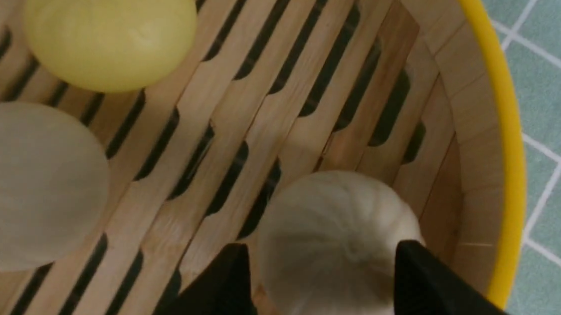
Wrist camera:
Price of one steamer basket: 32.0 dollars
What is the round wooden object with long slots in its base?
A bamboo steamer basket
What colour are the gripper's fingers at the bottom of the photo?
The gripper's fingers are black.
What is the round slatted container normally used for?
It is normally used for steaming food such as buns and dumplings.
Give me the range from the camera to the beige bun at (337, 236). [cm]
approximately 13.1 cm
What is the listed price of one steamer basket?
The listed price is 32.0 dollars.
